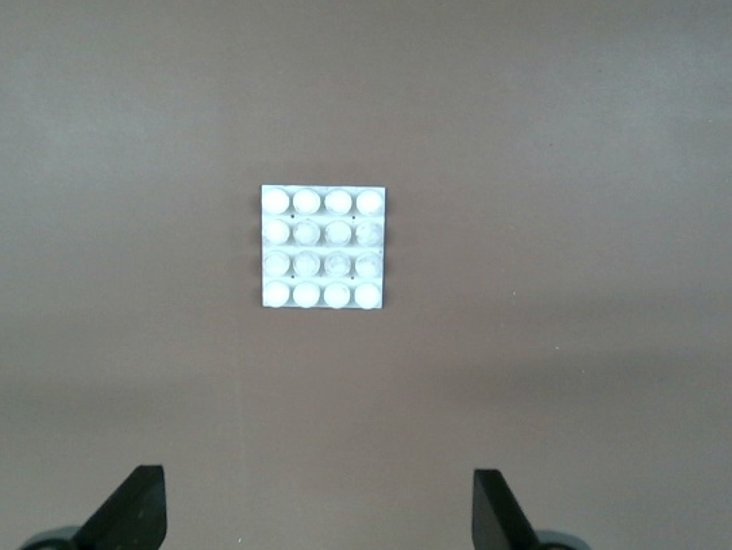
- Where along the depth axis is the point at 58,72, counting from the camera?
(A) 14.4 inches
(B) 20.6 inches
- (B) 20.6 inches
- How far from the camera would you say the point at 309,58 is?
(A) 20.8 inches
(B) 34.6 inches
- (A) 20.8 inches
- At what distance from the camera does the point at 357,418 appear?
(A) 35.1 inches
(B) 53.6 inches
(C) 22.9 inches
- (C) 22.9 inches
- If you measured straight from the point at 543,480 to the point at 357,418 with a ruler, what would you get?
(A) 6.0 inches
(B) 9.0 inches
- (B) 9.0 inches
- the point at 728,256 further than 40 inches from cam
(A) No
(B) Yes
- (A) No
